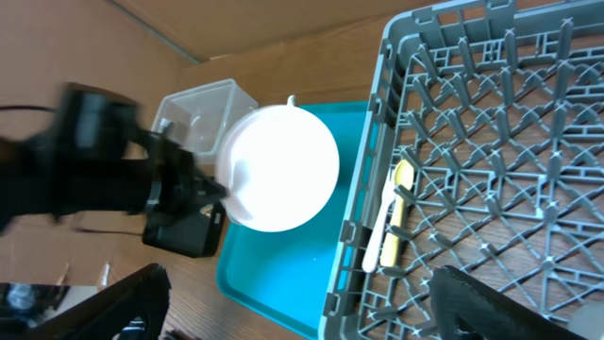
At what distance from the camera does the surface at (261, 189) appear? -> 484 millimetres
Where along the depth axis is the surface at (283, 157), counting from the camera? -> 482 millimetres
Which of the surface at (338, 147) and the surface at (85, 56) is at the front, depth-wise? -> the surface at (338, 147)
how much further back is the surface at (130, 84) compared to the surface at (316, 21) -> 280 millimetres
Guess how far the surface at (402, 58) is from the lens. -> 506 millimetres
